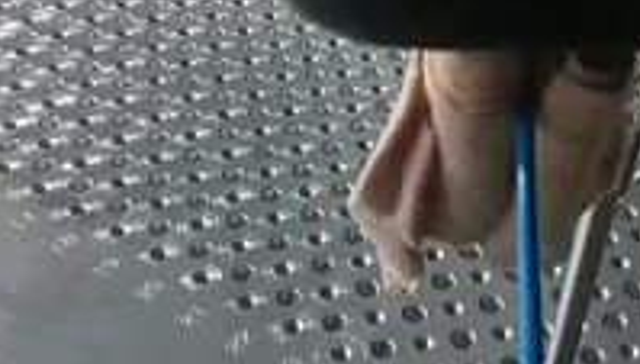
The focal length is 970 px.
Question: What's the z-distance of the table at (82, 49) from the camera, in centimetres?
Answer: 47.0 centimetres.

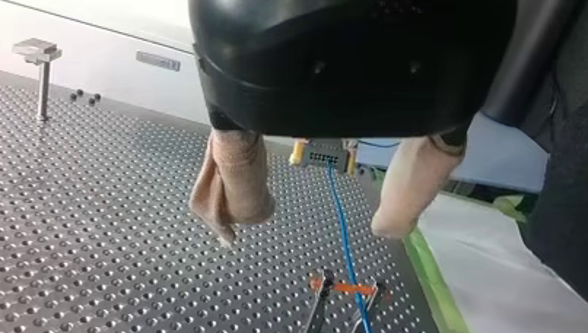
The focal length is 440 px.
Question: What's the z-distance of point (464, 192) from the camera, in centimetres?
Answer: 92.9 centimetres.

